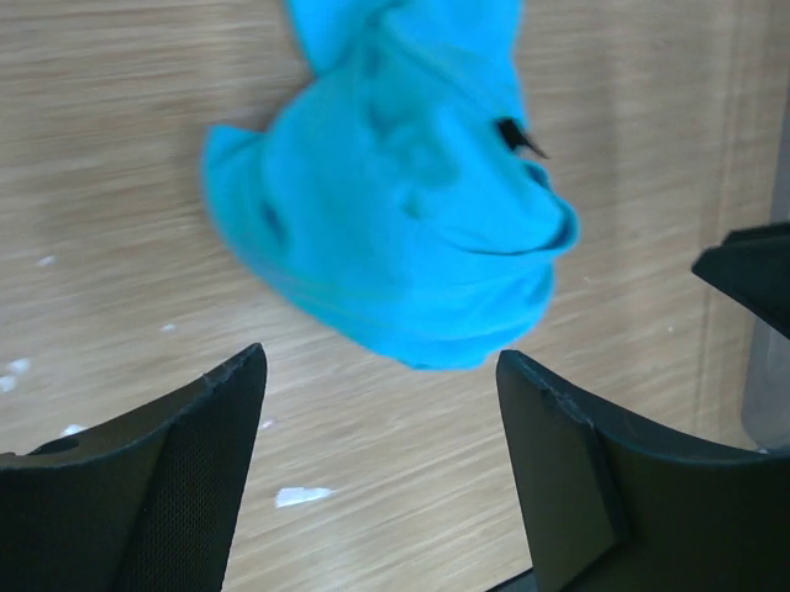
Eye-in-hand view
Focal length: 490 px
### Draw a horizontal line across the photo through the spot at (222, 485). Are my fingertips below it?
no

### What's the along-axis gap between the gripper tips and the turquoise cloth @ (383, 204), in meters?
~0.074 m

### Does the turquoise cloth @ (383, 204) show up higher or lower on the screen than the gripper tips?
higher

